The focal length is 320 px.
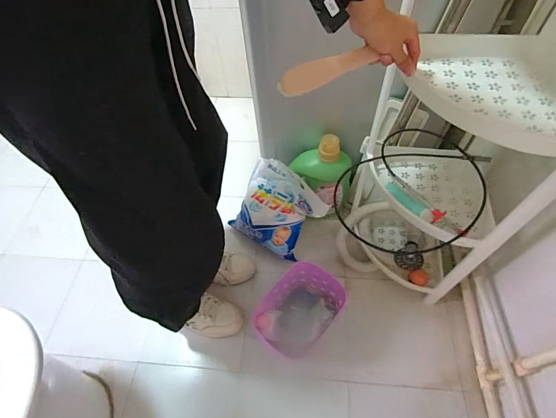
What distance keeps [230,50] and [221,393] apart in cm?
137.4

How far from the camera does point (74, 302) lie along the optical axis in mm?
1036

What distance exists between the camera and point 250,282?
106.4 centimetres

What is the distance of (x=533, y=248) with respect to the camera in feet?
2.208

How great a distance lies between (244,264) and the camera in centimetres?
106.5

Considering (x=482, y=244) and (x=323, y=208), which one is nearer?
(x=482, y=244)

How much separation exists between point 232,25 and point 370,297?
50.27 inches

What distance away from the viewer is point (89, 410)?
0.892m

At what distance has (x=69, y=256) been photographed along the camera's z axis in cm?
113.3

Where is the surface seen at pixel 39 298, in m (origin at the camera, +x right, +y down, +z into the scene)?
(-0.792, 0.295, 1.056)

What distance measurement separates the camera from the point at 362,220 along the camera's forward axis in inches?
40.36

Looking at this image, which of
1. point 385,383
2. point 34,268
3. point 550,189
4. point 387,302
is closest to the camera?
point 550,189

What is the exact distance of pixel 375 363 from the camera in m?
0.938

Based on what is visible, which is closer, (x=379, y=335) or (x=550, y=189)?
(x=550, y=189)

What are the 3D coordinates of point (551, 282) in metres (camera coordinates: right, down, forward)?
(0.536, 0.145, 0.624)

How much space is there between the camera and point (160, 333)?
3.311ft

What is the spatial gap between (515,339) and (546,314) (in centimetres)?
12.7

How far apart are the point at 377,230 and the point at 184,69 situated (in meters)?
0.806

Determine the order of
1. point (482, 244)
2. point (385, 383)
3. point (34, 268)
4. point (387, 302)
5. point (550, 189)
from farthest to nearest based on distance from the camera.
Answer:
point (34, 268)
point (387, 302)
point (385, 383)
point (482, 244)
point (550, 189)

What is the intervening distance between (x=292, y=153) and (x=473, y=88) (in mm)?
554

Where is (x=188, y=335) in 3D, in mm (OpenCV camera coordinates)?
(-285, 402, 1017)

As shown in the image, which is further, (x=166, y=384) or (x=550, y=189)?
(x=166, y=384)

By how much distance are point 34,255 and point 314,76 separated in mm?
1217
